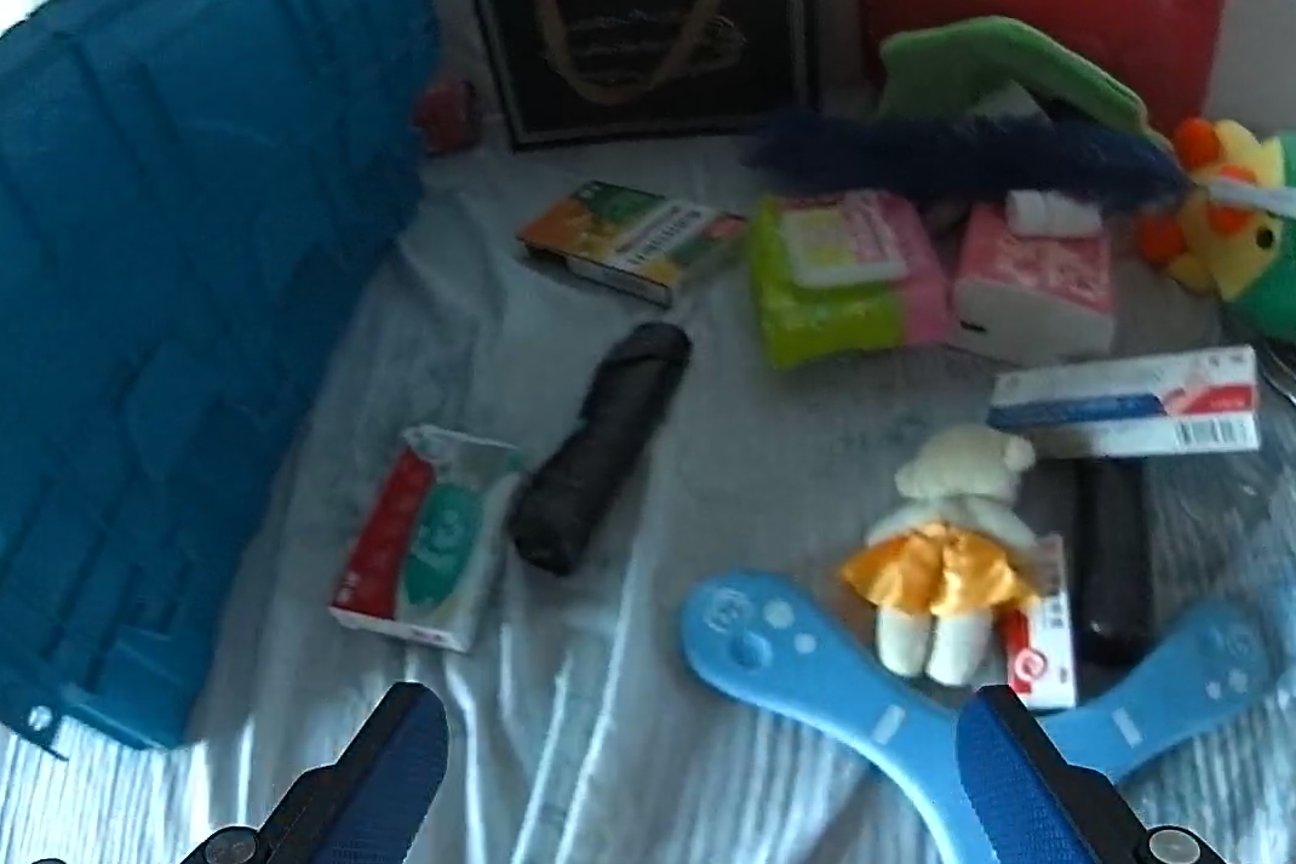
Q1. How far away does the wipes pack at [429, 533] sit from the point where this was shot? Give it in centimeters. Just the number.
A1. 33.1

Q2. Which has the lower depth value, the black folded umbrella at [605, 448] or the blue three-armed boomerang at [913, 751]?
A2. blue three-armed boomerang

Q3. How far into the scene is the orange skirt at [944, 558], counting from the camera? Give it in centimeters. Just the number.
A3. 28.3

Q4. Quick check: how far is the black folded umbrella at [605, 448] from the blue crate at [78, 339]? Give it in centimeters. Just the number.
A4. 23.7

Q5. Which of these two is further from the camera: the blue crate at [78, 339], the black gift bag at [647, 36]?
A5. black gift bag

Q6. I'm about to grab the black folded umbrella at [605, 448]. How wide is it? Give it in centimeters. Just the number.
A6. 3.5

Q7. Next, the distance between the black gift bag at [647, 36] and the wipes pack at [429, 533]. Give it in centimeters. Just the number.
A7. 42.6

